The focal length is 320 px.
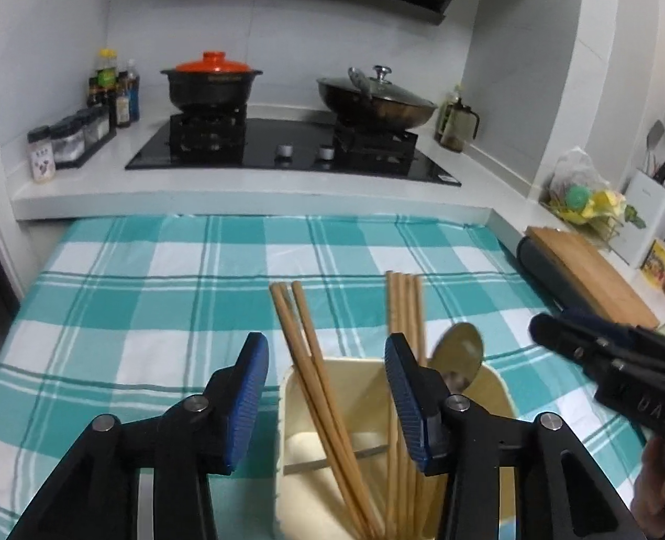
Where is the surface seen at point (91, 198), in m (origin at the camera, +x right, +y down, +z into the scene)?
(-0.416, -0.121, 0.435)

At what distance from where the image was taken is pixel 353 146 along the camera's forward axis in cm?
75.6

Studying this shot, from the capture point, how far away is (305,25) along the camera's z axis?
0.786 meters

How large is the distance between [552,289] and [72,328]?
73.4 cm

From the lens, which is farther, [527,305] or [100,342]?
[527,305]

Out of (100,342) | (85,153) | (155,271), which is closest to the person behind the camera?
(100,342)

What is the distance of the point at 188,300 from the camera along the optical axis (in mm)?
375

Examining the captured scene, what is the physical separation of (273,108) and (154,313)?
81.5cm

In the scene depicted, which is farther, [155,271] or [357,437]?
[155,271]

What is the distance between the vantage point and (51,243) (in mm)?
459

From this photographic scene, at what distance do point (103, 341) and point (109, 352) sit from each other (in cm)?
1.9

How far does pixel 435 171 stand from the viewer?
741 mm

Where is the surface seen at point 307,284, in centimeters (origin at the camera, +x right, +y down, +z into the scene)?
(-3.4, 2.0, 43.9)

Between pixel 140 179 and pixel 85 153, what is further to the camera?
pixel 85 153

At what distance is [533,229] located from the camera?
1.817 ft

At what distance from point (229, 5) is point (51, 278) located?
0.883m

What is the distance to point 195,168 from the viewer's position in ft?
1.810

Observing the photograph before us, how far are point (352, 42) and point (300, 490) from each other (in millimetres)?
1110

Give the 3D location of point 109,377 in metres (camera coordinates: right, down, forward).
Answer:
(-0.231, 0.115, 0.265)

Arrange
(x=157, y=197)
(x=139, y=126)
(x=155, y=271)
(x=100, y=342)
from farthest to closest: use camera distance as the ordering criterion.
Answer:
1. (x=139, y=126)
2. (x=157, y=197)
3. (x=155, y=271)
4. (x=100, y=342)

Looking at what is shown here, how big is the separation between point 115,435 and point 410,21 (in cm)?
120.3

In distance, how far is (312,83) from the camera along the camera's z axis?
921 millimetres

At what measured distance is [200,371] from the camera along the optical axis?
0.302m
